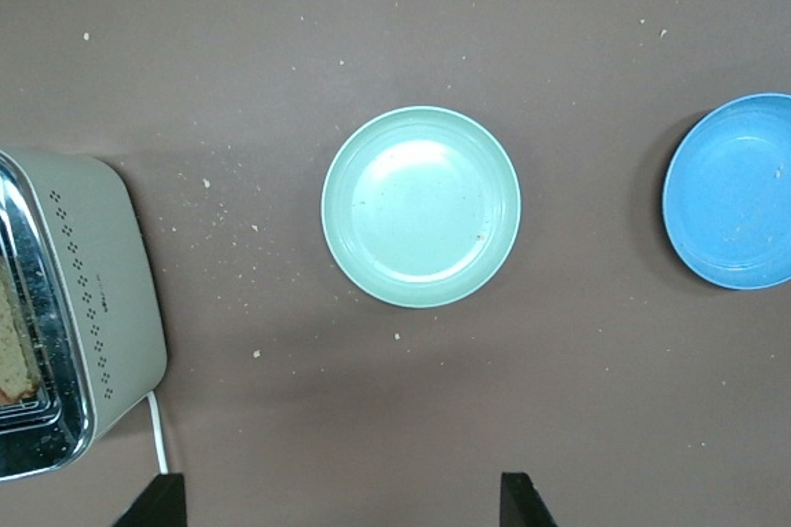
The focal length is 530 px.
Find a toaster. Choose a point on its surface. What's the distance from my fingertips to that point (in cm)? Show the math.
Where the fingertips would meet: pixel (345, 484), depth ~ 16.4 cm
Toaster: pixel (54, 213), depth ~ 38.5 cm
Forward = object depth - fingertip depth = 38.5 - 16.4 = 22.1 cm
Right of the fingertips ~ -22.5 cm
Down from the fingertips ~ -11.2 cm
Total distance = sqrt(forward**2 + right**2 + down**2) = sqrt(22.1**2 + (-22.5)**2 + (-11.2)**2) = 33.5 cm
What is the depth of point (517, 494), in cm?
13.4
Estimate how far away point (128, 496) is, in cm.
58.7
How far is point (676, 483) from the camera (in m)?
0.608
